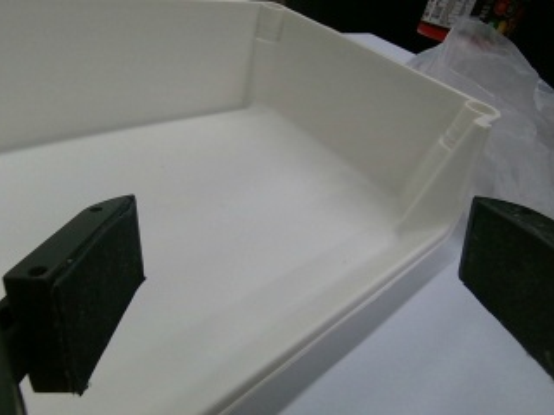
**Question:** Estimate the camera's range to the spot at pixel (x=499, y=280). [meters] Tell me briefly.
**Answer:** In camera coordinates, the spot at pixel (x=499, y=280) has a depth of 0.088 m.

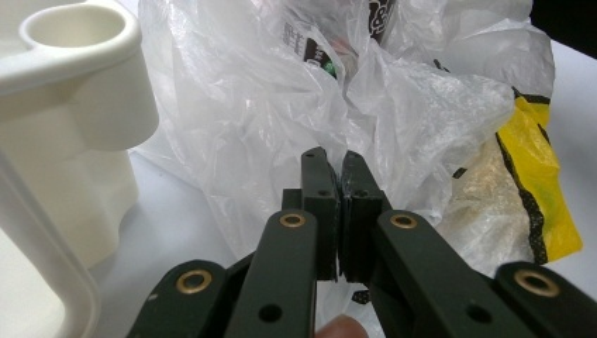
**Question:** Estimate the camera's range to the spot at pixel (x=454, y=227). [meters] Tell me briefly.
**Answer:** In camera coordinates, the spot at pixel (x=454, y=227) has a depth of 0.087 m.

